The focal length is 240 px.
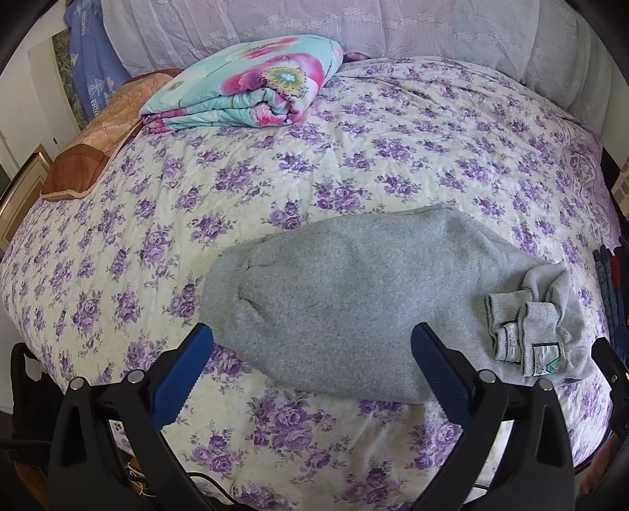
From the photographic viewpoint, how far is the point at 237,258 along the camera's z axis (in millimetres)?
225

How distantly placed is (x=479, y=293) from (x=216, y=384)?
290mm

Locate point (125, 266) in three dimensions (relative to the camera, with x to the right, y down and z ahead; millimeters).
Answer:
(-260, 14, 261)

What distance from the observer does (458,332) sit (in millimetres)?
201

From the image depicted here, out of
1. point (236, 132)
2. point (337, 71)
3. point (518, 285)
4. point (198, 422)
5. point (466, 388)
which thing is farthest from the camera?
point (337, 71)

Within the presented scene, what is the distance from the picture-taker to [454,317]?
21.3 centimetres

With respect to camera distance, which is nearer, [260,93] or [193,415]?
[193,415]

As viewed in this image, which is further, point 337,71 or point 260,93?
point 337,71

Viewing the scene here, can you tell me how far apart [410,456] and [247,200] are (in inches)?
13.82

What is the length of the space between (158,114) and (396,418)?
72.8cm

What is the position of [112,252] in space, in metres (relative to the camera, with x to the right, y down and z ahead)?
(-0.306, -0.006, 0.275)

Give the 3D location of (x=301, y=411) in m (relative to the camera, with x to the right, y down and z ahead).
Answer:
(-0.011, 0.142, 0.189)

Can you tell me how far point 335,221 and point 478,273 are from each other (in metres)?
0.171

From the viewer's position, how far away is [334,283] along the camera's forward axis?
0.200 metres

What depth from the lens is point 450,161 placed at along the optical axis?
37.3cm

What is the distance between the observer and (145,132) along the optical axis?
459 millimetres

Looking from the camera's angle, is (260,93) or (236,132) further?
(236,132)

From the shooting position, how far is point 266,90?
358 mm

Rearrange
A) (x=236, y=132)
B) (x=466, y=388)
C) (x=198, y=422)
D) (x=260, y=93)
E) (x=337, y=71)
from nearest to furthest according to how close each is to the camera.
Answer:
(x=466, y=388)
(x=198, y=422)
(x=260, y=93)
(x=236, y=132)
(x=337, y=71)

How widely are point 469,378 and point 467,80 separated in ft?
2.466

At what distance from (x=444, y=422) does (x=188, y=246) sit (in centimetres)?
35.0

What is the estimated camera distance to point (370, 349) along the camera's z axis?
193 mm

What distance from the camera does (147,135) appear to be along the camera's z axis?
455mm
